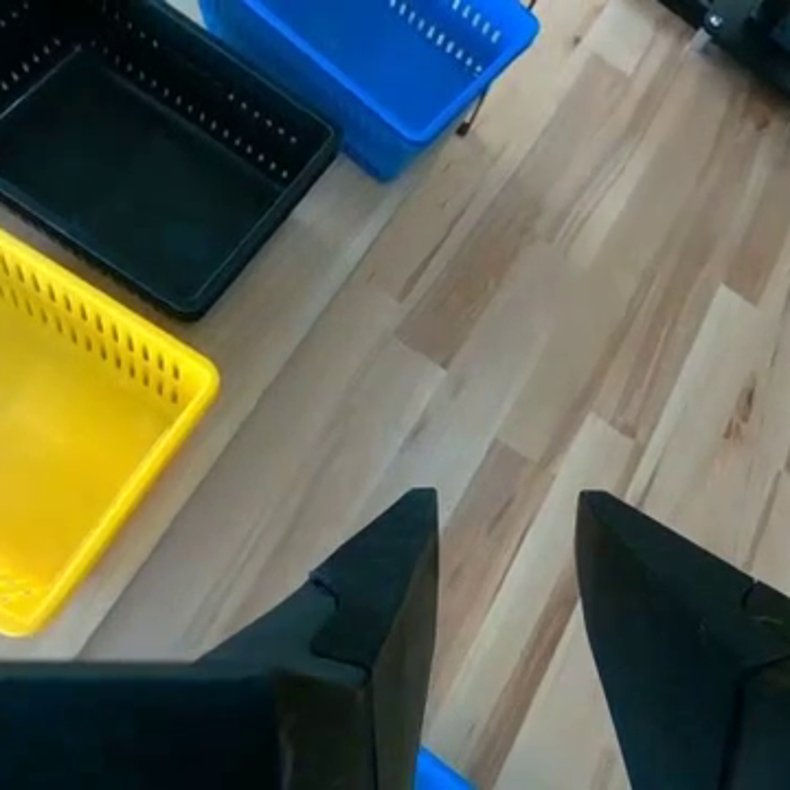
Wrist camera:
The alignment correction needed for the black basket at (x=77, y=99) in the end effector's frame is 21.9 centimeters left and 8.0 centimeters up.
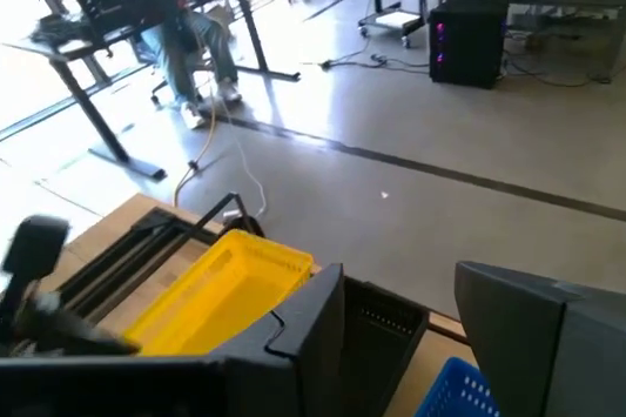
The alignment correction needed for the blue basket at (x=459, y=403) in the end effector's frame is 8.3 centimeters right and 26.5 centimeters down.
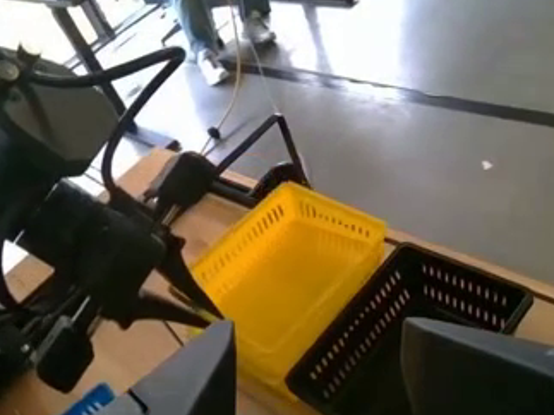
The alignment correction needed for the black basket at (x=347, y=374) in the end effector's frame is 5.3 centimeters right and 22.0 centimeters down.
